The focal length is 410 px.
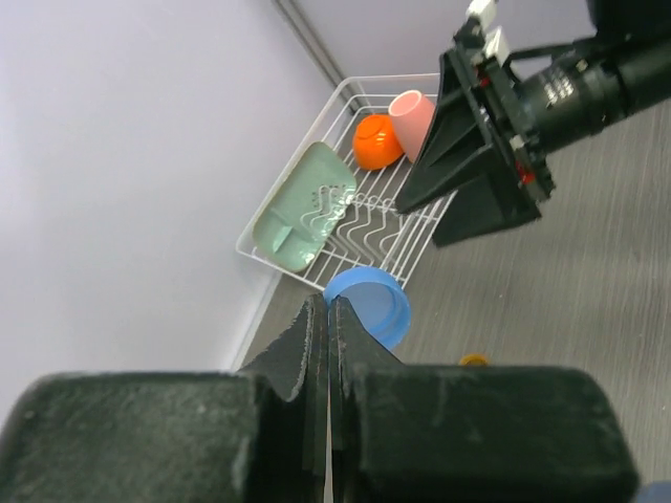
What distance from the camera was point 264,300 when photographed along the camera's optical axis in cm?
79.4

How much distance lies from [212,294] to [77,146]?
1.020 ft

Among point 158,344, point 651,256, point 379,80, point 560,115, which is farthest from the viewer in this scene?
point 379,80

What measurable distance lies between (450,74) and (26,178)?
51.8 centimetres

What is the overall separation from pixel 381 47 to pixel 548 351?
2.051 ft

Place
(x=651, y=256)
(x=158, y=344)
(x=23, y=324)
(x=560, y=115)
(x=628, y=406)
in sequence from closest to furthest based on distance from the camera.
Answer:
(x=560, y=115)
(x=628, y=406)
(x=651, y=256)
(x=23, y=324)
(x=158, y=344)

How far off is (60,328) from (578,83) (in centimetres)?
64.0

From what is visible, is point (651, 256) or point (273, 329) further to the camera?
point (273, 329)

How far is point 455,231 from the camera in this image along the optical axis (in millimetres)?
340

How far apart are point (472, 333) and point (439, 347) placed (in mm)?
48

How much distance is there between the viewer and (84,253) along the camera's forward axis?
567mm

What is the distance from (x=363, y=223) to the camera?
0.741 m

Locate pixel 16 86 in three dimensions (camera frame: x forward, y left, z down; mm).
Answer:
(494, 388, -203)

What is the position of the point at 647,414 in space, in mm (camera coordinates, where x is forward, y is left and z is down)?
(414, -316, 163)

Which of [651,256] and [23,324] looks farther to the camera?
[23,324]

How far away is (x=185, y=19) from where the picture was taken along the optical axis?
0.641 m

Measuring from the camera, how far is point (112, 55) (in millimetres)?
569

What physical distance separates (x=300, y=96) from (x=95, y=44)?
0.389m

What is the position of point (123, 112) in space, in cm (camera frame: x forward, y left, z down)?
(58.8, 30.7, -20.3)

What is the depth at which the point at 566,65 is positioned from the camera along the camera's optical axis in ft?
0.883

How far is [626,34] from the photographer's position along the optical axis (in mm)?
233

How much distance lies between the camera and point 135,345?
0.632 metres
